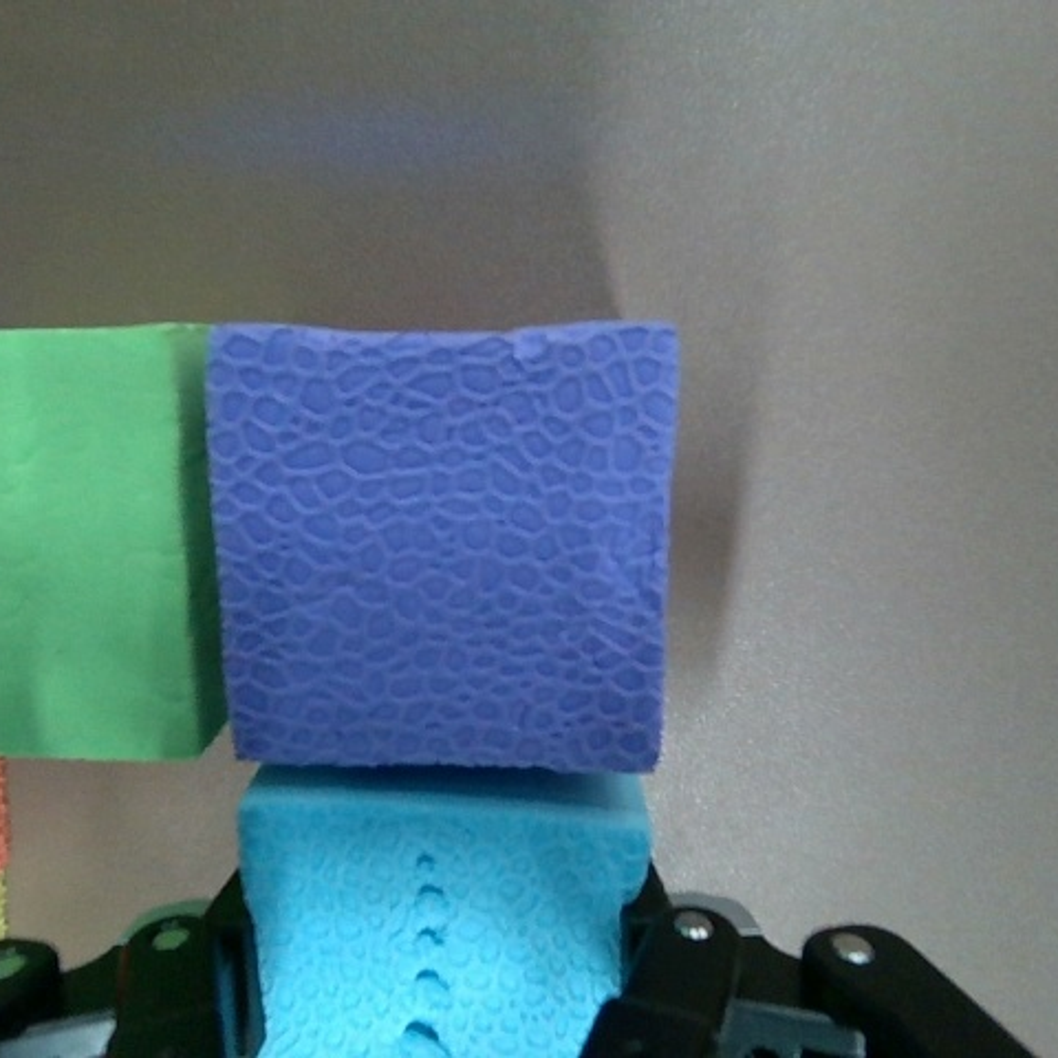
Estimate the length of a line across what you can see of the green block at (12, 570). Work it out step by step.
Physical span ~ 5.6 cm
Edge pixels: (12, 331), (12, 754)
Span in the image = 754 - 331 = 423 px
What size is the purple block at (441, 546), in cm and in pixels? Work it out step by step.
Physical span ~ 5.7 cm
Edge pixels: (217, 546), (666, 546)
Span in the image = 666 - 217 = 449 px
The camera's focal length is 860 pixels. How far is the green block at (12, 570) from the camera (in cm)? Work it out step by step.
Depth = focal length * physical span / span in the image = 860 * 5.6 / 423 = 11.4 cm
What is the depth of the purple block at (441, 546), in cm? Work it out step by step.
Depth = focal length * physical span / span in the image = 860 * 5.7 / 449 = 10.9 cm
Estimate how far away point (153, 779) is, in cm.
18.7
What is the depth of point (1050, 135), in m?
0.153
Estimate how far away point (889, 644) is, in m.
0.174
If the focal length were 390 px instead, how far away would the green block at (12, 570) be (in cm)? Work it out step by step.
Depth = focal length * physical span / span in the image = 390 * 5.6 / 423 = 5.2 cm
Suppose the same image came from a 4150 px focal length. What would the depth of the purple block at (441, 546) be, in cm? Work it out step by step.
Depth = focal length * physical span / span in the image = 4150 * 5.7 / 449 = 52.7 cm
